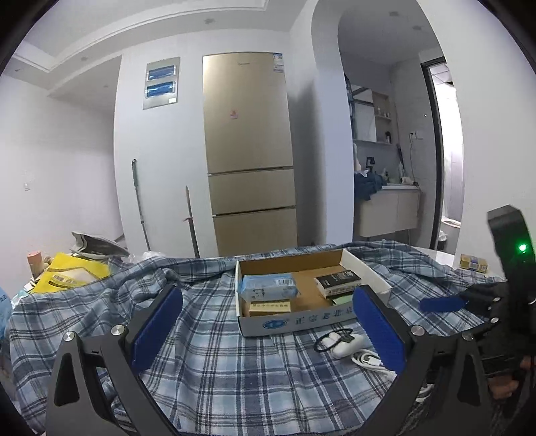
the blue plaid cloth near (214, 380) distance from lens:
19 centimeters.
nearer item, the light blue soft pack near (267, 286) vs the fridge near (248, 144):
The light blue soft pack.
3D dist the fridge near (248, 144) to the light blue soft pack near (267, 286):
106 centimeters.
the light blue soft pack near (267, 286) maximum length:
8 centimeters.
